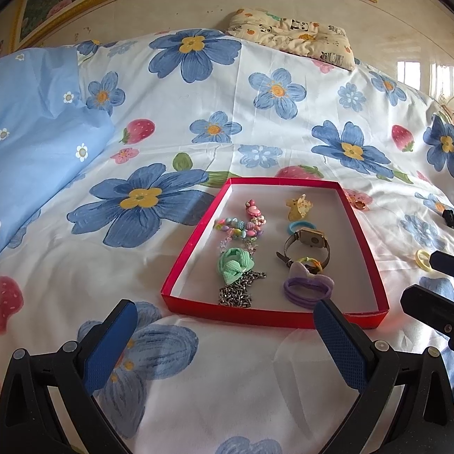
The green scrunchie at pixel (228, 270) less wide than 50 mm? Write 1 for yes and 0 for no.

1

